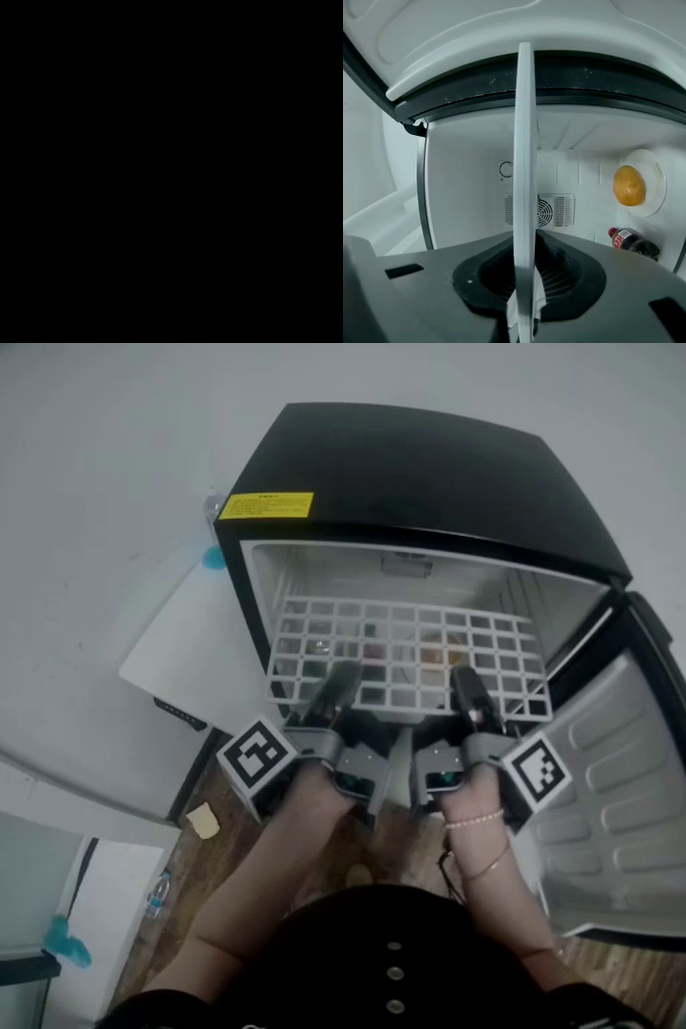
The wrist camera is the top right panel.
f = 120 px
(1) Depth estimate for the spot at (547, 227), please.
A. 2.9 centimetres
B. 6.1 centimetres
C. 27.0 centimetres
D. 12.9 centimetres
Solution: C
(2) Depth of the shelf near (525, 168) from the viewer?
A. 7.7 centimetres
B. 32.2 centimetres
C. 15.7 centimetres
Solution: A
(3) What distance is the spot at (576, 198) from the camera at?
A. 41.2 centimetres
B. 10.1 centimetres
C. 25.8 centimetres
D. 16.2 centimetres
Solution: C
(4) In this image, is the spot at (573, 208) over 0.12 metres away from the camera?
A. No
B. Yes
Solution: B
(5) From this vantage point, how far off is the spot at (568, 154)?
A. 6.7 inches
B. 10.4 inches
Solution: B
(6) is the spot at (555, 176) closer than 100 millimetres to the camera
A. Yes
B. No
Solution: B
